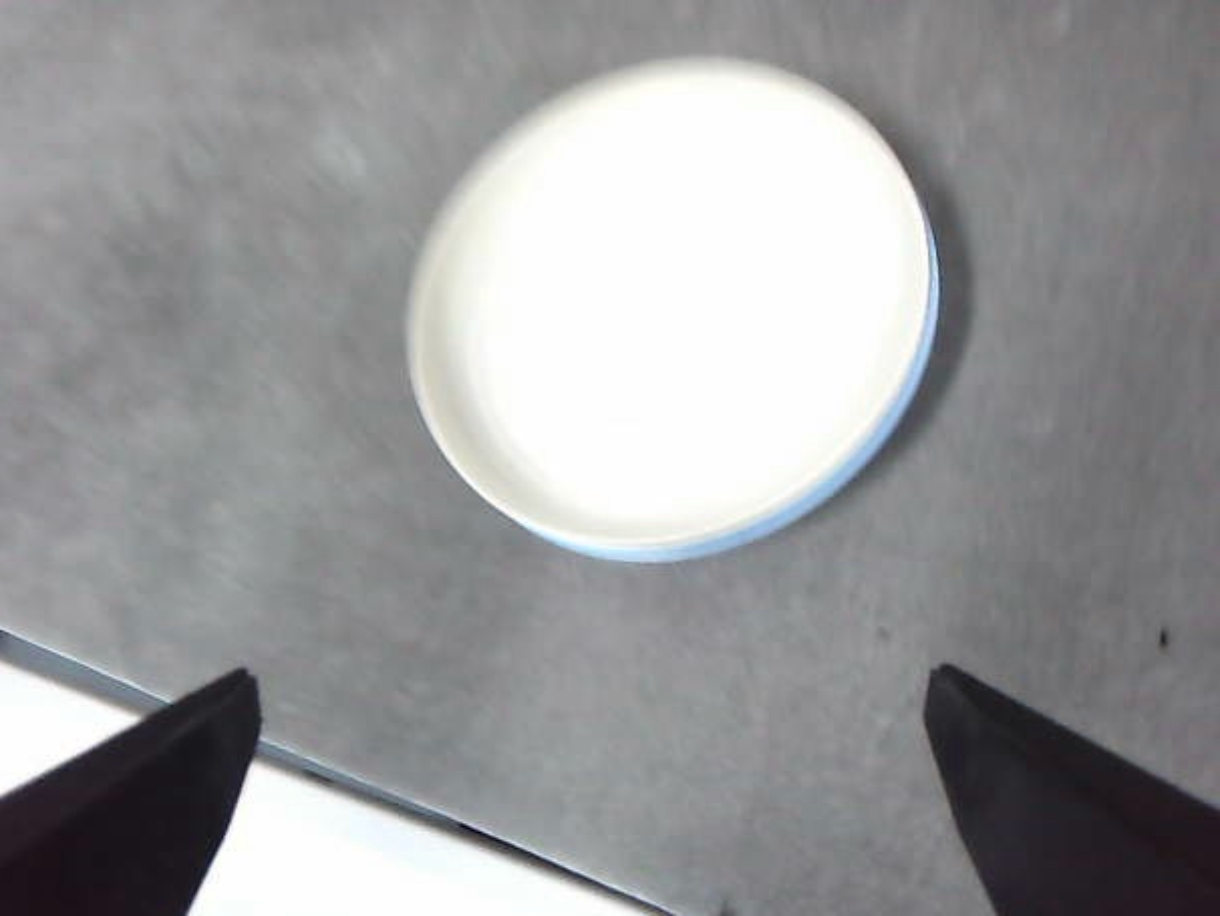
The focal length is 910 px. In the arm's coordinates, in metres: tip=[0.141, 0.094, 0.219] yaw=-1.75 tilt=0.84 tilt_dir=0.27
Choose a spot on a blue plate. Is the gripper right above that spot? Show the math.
Blue plate: at (912, 373)
Going straight down, the gripper lands at: (863, 778)
Gap right in the picture ~ 0.032 m
Gap up in the picture ~ 0.130 m
Picture right, in the arm's axes = (cos(yaw), sin(yaw)) = (cos(-1.75), sin(-1.75)) = (-0.178, -0.984)
Picture up, in the arm's axes = (-sin(yaw), cos(yaw)) = (0.984, -0.178)
Move = gap right * picture right + gap up * picture up = 0.032 * (-0.178, -0.984) + 0.130 * (0.984, -0.178) = (0.122, -0.055) m
Goal = tip + move = (0.141, 0.094) + (0.122, -0.055) = (0.263, 0.039) m
Length of the move = sqrt(0.122**2 + (-0.055)**2) = 0.134 m
Lined up (within 0.02 m)? 0.134 >= 0.02, so no
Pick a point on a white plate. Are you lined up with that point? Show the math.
White plate: at (667, 300)
Going straight down, the gripper lands at: (863, 778)
Gap right in the picture ~ -0.059 m
Gap up in the picture ~ 0.187 m
Picture right, in the arm's axes = (cos(yaw), sin(yaw)) = (cos(-1.75), sin(-1.75)) = (-0.178, -0.984)
Picture up, in the arm's axes = (-sin(yaw), cos(yaw)) = (0.984, -0.178)
Move = gap right * picture right + gap up * picture up = -0.059 * (-0.178, -0.984) + 0.187 * (0.984, -0.178) = (0.195, 0.025) m
Goal = tip + move = (0.141, 0.094) + (0.195, 0.025) = (0.336, 0.119) m
Length of the move = sqrt(0.195**2 + 0.025**2) = 0.197 m
Lined up (within 0.02 m)? 0.197 >= 0.02, so no
